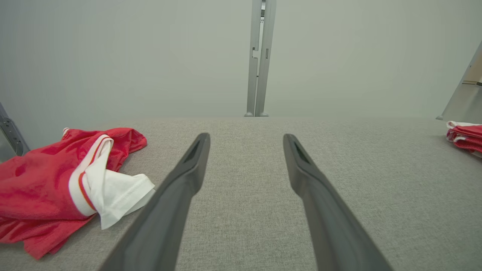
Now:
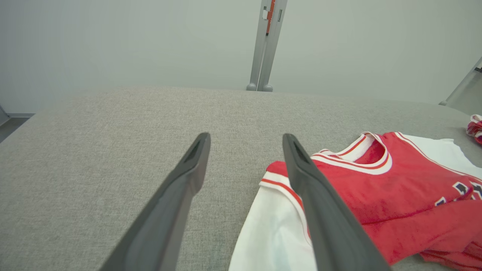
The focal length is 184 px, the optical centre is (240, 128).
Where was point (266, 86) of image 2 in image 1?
[261, 113]
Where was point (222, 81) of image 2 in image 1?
[221, 111]
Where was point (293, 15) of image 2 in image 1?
[278, 52]
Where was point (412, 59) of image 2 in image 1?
[396, 79]
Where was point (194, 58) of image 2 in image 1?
[195, 93]
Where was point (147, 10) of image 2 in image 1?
[155, 58]
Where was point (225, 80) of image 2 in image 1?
[224, 111]
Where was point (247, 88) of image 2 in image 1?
[244, 116]
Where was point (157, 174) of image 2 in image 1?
[154, 182]
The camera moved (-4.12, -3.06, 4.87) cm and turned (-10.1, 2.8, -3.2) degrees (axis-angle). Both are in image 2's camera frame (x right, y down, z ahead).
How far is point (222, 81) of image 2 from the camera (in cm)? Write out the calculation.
Match in image 1: (221, 111)
Lens distortion: small
Corrected for the turn = (221, 111) rotated by (10.1, -2.8, 3.2) degrees = (213, 76)
Parallax in x = 213 - 222 = -9 px, too small to triangulate
Depth ≈ 71.7 cm
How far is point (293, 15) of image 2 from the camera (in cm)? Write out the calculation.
Match in image 1: (278, 52)
Lens distortion: small
Corrected for the turn = (278, 52) rotated by (10.1, -2.8, 3.2) degrees = (277, 14)
Parallax in x = 277 - 293 = -16 px
Pixels from centre = 277 - 240 = 37 px
Depth = (focal length * move right - pixels from centre * move ahead) / parallax = (184 * (-4.12) - 37 * 4.87) / (-16) = (-758.08 - 180.19) / (-16) = -938.27 / (-16) = 58.6 cm
